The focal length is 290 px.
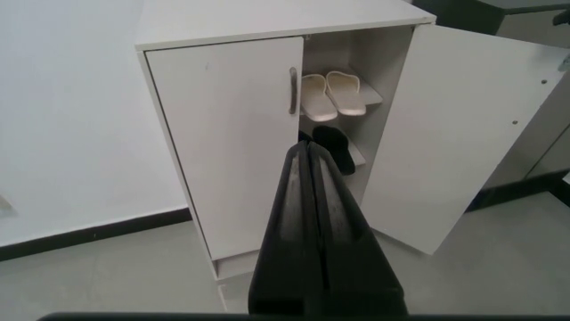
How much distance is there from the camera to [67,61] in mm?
691

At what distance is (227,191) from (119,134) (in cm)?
40.6

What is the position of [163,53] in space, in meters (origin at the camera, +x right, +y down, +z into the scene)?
(-0.182, -0.166, 0.444)

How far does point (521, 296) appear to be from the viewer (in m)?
1.023

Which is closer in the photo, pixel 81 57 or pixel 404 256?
pixel 81 57

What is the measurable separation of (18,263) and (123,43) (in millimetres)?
920

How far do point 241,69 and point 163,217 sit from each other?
81.7cm

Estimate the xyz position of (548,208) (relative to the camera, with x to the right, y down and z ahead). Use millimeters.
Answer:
(1178, 201, 1290)

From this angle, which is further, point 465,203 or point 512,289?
point 512,289

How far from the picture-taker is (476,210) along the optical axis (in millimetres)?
1262

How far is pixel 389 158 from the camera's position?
2.574ft

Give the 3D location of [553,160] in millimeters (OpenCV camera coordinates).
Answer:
(1112, -8, 1194)

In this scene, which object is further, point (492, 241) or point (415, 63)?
point (492, 241)

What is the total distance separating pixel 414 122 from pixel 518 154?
0.691 meters

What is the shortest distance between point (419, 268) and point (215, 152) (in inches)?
35.32

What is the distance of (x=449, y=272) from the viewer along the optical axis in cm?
106.8

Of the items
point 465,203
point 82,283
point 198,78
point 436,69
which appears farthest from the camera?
point 82,283

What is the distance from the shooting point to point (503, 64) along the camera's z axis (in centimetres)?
52.9

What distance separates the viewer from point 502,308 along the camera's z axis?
3.199 feet

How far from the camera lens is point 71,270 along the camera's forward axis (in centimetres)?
102.4

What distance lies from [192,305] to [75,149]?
601 millimetres

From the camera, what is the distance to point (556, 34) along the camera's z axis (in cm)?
69.5

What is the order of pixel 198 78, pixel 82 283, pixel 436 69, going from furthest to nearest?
pixel 82 283
pixel 436 69
pixel 198 78
